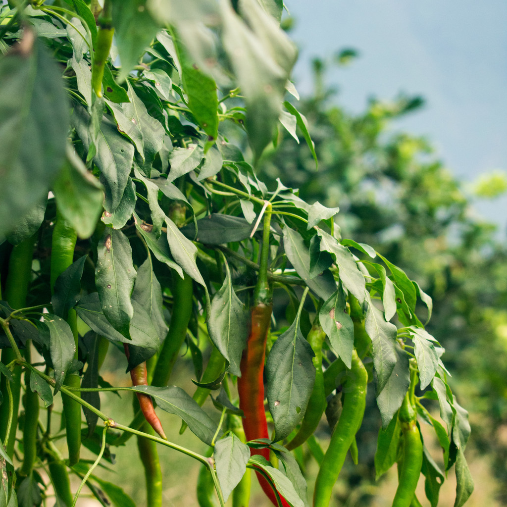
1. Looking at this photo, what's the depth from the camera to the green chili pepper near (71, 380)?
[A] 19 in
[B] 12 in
[A]
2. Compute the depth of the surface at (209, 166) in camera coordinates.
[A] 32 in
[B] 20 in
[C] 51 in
[B]
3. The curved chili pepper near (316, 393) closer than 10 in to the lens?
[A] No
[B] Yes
[A]
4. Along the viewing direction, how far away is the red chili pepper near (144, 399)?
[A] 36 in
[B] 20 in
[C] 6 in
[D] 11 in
[B]
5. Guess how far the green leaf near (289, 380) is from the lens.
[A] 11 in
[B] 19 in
[B]
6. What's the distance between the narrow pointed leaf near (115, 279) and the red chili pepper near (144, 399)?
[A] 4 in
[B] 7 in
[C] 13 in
[A]
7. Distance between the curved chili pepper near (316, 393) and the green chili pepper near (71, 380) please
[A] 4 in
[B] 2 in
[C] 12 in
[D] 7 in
[D]
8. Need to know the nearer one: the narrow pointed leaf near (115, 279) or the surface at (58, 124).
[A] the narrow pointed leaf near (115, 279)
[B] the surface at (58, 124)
[B]
